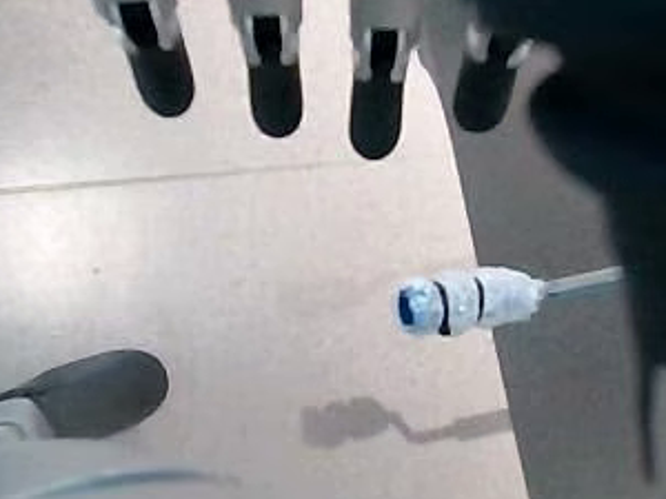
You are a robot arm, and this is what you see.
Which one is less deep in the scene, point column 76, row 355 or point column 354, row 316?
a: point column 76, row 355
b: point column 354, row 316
a: point column 76, row 355
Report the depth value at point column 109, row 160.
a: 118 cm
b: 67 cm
b: 67 cm
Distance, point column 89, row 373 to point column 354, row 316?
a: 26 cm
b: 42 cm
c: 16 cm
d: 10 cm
a: 26 cm
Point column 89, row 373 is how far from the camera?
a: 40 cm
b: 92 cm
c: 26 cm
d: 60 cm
d: 60 cm
